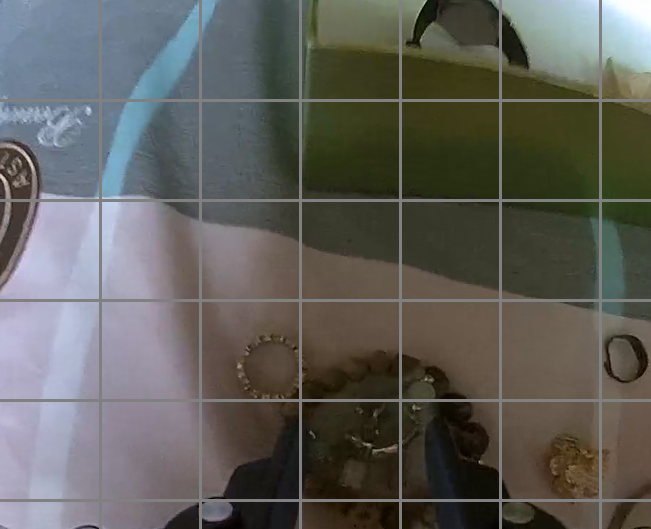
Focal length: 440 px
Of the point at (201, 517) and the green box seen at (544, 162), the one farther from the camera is the green box seen at (544, 162).
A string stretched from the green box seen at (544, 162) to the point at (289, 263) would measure 9.3 cm.
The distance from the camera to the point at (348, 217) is 15.9 cm.
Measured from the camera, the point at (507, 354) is 14.5 cm away.
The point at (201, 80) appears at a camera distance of 17.7 cm.
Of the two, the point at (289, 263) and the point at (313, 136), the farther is the point at (289, 263).
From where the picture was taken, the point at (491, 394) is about 14.0 cm away.
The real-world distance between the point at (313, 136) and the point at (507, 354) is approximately 9.9 cm.
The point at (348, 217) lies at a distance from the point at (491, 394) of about 8.0 cm.
